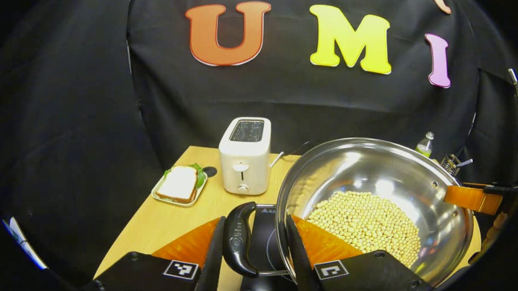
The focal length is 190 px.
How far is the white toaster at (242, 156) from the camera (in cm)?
43.8
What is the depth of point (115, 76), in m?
0.48
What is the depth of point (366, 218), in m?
0.17
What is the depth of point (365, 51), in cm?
55.7
